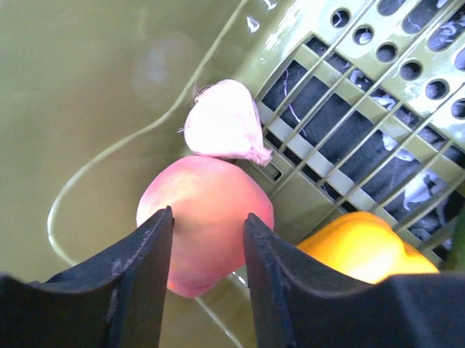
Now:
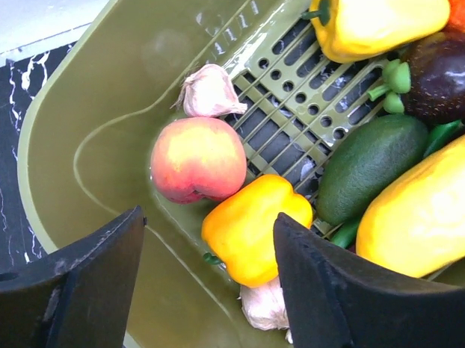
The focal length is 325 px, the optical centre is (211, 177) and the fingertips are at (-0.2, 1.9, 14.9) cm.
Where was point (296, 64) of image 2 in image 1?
[400, 12]
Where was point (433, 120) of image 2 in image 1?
out of view
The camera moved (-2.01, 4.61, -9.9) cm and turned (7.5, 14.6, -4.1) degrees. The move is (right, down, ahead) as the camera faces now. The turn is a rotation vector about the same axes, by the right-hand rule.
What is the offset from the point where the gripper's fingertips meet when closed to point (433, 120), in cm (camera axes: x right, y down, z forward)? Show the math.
Match in image 1: out of view, so can't triangulate
Estimated depth ~ 23.1 cm
Right of the camera ~ 16.1 cm
Down from the camera ~ -4.1 cm
From the fingertips = (right, down, depth) - fingertips = (16.1, -4.1, 23.1) - (-0.2, 1.9, 14.9) = (16.3, -6.0, 8.2) cm
Between the fingers? no
